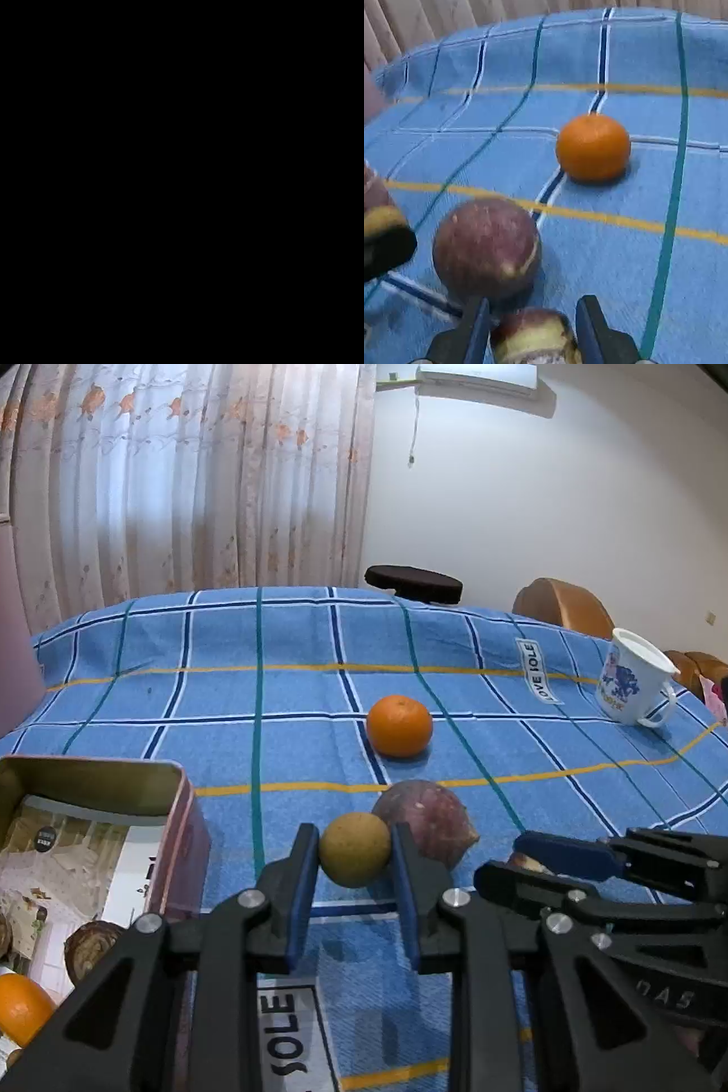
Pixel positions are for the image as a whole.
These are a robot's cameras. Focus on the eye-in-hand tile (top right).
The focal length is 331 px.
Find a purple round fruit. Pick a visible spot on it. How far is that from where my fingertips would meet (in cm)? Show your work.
Where the fingertips would meet: at (531, 310), depth ~ 12.9 cm
Purple round fruit: at (487, 249), depth ~ 13.3 cm
Ahead = object depth - fingertip depth = 13.3 - 12.9 = 0.4 cm
Right of the fingertips ~ -1.8 cm
Down from the fingertips ~ -2.4 cm
Total distance = sqrt(ahead**2 + right**2 + down**2) = sqrt(0.4**2 + (-1.8)**2 + (-2.4)**2) = 3.0 cm
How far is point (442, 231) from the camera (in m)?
0.143
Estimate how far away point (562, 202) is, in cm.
19.6
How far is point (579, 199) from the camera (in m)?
0.195
